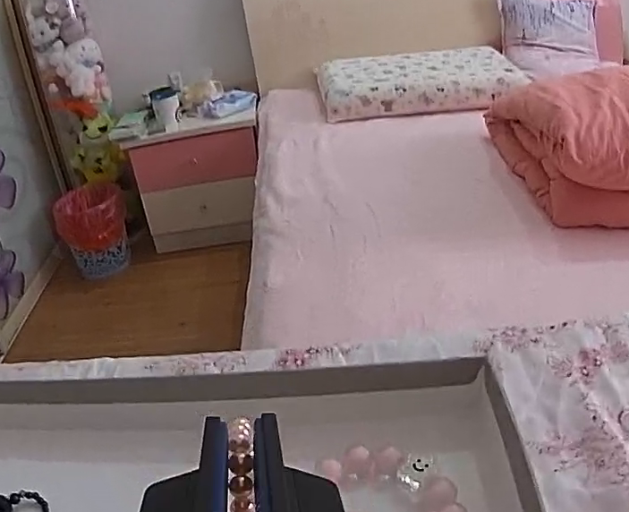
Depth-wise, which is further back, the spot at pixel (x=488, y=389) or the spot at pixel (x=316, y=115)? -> The spot at pixel (x=316, y=115)
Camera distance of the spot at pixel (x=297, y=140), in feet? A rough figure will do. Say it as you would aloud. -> Five feet
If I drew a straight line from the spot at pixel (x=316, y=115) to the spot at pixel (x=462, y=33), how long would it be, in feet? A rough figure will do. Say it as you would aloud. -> Two feet
